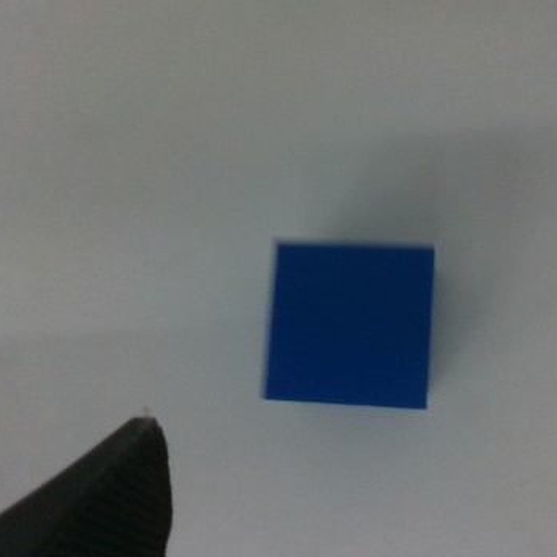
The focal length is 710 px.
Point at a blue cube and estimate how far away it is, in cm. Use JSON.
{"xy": [353, 290], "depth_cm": 21.7}
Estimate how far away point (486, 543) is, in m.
0.254
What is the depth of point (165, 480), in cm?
11.7
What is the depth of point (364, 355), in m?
0.214
